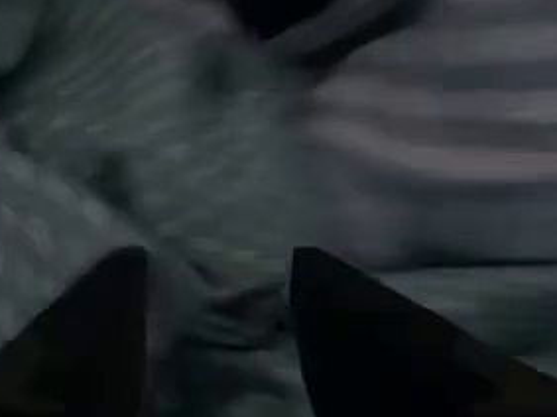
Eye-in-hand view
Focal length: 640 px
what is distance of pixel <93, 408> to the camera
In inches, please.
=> 2.5 inches.
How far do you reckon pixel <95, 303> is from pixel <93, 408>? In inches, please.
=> 0.7 inches.
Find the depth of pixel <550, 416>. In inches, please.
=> 2.1 inches.
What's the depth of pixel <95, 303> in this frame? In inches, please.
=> 3.1 inches.
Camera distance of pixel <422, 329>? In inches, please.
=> 3.1 inches.
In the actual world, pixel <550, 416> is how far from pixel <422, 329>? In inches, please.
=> 1.0 inches.
